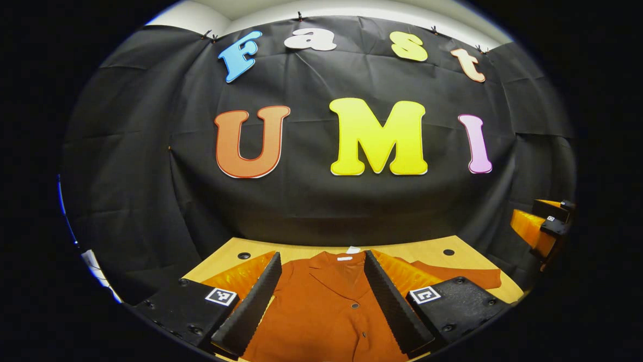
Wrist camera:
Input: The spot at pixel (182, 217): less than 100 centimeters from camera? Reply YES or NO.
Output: YES
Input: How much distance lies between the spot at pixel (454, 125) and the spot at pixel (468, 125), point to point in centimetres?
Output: Close to 8.0 centimeters.
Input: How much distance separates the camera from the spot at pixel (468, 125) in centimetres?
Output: Somewhere near 44.9 centimeters.
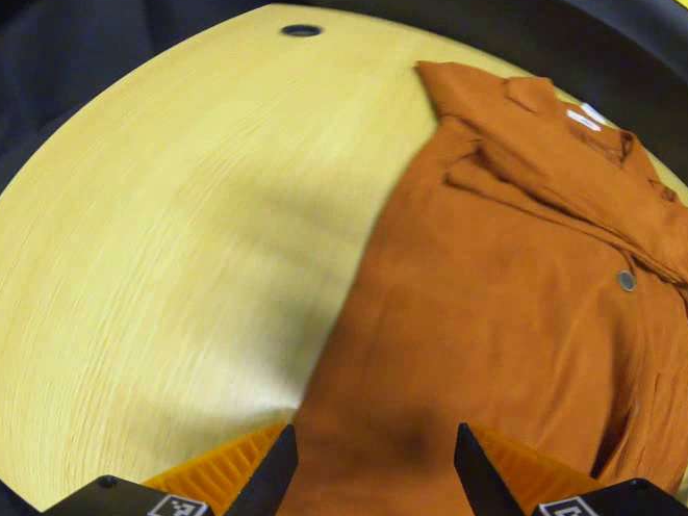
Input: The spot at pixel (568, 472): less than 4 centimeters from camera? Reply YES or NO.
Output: NO
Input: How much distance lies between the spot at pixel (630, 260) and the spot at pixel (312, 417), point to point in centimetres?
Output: Close to 30.7 centimeters.
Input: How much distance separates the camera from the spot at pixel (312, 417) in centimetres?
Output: Somewhere near 15.9 centimeters.
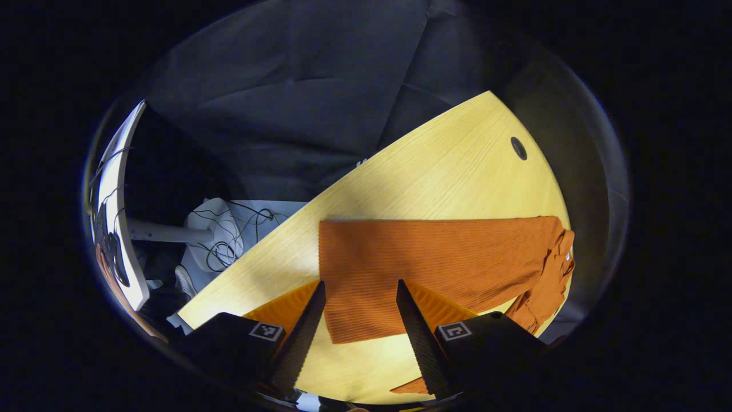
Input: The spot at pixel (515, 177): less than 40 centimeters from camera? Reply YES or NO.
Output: YES
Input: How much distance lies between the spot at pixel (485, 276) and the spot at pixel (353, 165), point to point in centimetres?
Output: Close to 72.7 centimeters.
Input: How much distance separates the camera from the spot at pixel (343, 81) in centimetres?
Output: Somewhere near 34.6 centimeters.
